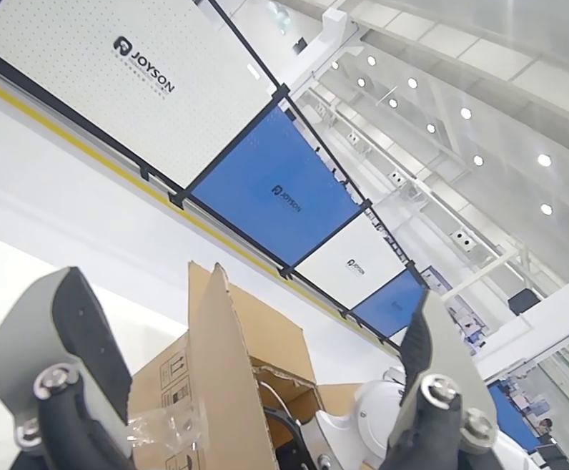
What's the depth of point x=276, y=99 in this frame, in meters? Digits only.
2.50
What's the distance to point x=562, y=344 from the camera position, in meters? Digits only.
6.20
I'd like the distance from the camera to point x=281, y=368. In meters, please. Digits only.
0.53
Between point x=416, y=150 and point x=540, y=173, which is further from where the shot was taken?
point x=416, y=150
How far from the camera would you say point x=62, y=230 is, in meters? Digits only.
1.46
